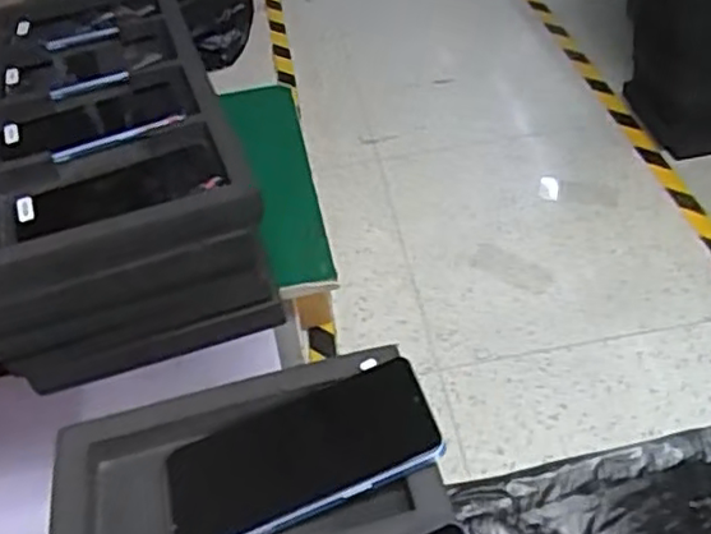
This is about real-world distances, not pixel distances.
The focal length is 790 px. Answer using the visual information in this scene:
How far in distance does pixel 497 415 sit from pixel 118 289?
0.778 metres

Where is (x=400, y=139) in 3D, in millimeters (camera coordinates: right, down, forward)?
(102, -289, 1776)

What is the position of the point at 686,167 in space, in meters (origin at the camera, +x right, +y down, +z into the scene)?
(0.683, -0.204, 1.597)

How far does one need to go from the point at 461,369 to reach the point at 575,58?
108.7 cm

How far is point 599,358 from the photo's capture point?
50.47 inches

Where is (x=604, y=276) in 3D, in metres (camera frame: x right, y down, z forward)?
(0.450, 0.017, 1.416)

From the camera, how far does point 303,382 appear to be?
0.519 m

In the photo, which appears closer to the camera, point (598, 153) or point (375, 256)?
point (375, 256)

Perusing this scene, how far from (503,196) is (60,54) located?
3.181 ft

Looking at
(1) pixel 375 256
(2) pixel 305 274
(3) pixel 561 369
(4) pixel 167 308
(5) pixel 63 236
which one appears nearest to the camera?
(5) pixel 63 236

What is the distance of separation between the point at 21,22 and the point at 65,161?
308mm

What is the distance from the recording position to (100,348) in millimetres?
671

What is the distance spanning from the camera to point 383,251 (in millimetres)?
1524

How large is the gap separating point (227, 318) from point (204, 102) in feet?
0.659

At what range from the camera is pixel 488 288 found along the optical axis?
1421mm

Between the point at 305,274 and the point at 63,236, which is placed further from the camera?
the point at 305,274

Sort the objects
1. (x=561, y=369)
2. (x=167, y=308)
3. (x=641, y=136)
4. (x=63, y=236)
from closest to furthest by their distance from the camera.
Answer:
1. (x=63, y=236)
2. (x=167, y=308)
3. (x=561, y=369)
4. (x=641, y=136)

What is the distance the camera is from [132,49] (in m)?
0.841

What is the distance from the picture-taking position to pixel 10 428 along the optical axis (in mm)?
1163

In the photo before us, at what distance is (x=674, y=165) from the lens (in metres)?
1.613

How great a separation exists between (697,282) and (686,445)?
98.2 cm

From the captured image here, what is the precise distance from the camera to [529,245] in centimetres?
149.6

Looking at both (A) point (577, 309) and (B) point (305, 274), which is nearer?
(B) point (305, 274)
